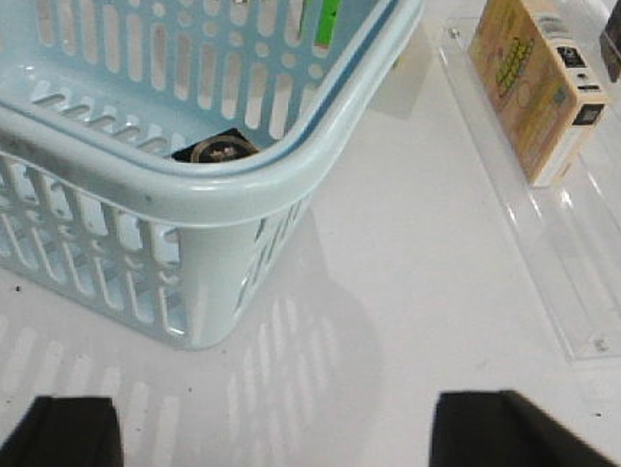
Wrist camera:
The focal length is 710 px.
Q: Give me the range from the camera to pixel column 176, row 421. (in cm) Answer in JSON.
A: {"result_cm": 39.1}
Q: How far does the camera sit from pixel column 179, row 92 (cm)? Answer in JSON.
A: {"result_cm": 51.0}
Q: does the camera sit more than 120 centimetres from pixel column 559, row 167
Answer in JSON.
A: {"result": false}
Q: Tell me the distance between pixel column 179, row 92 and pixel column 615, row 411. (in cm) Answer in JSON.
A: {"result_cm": 35.3}
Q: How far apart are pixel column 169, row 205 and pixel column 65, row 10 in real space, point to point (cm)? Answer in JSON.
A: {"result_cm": 32.6}
